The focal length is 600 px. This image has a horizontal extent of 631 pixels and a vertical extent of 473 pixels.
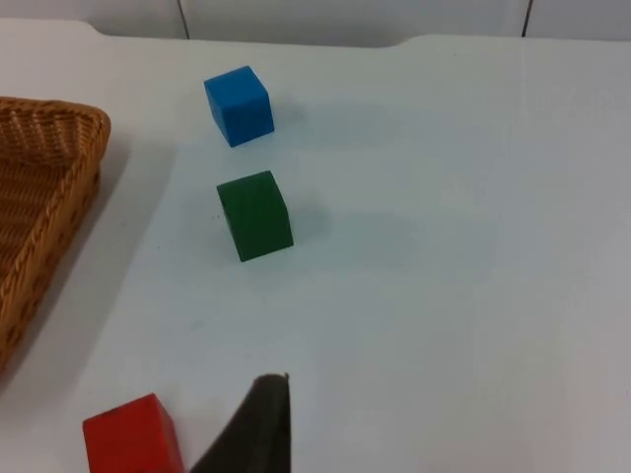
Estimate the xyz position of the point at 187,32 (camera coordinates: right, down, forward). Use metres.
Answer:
(-0.155, -0.272, 0.742)

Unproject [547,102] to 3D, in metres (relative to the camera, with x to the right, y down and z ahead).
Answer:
(0.233, -0.151, 0.605)

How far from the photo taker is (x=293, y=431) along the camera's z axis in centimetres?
42.8

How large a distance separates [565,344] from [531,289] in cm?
5.1

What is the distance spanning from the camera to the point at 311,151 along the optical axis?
23.25 inches

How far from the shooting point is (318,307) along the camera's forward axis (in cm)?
48.6

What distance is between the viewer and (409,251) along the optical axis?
51.2cm

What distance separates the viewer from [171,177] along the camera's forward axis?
1.912 feet

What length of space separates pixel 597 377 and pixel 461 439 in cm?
11.0

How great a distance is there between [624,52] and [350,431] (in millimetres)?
504

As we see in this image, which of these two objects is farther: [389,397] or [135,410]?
[389,397]

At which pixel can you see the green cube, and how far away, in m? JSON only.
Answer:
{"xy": [253, 215], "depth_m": 0.486}

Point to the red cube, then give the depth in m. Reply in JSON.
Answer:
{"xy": [131, 433], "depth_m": 0.388}

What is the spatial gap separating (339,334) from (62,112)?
0.328 meters

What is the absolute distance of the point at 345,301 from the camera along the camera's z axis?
1.600ft

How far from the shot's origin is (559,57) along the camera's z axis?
645 millimetres

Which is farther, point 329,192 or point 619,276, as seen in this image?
point 329,192

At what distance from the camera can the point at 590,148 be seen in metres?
0.566
